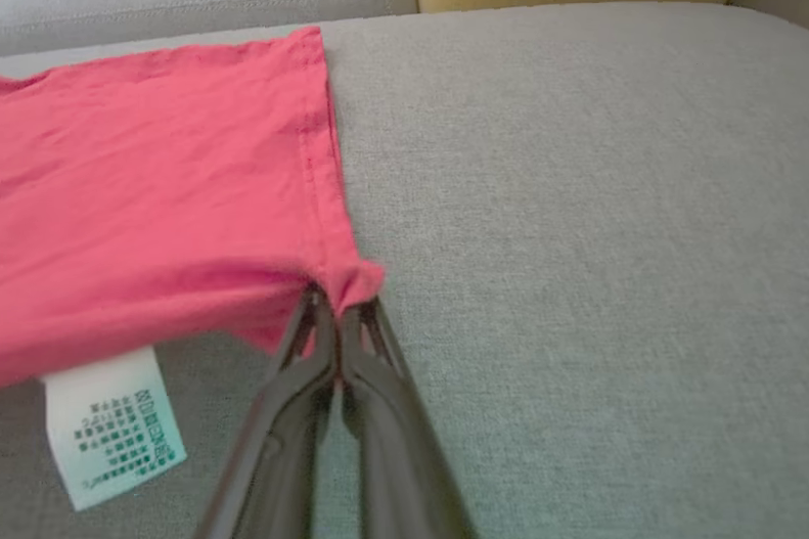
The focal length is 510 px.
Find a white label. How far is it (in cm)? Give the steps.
Pixel: (110, 429)
Edges: (91, 364), (130, 490)
Span in the image = √((130 − 91)² + (490 − 364)²) = 132 px
Actual span ≈ 4.3 cm
Depth = focal length × actual span / span in the image = 510 × 4.3 / 132 = 16.6 cm
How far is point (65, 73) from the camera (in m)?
0.335
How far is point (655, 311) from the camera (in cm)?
19.8
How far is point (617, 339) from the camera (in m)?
0.192
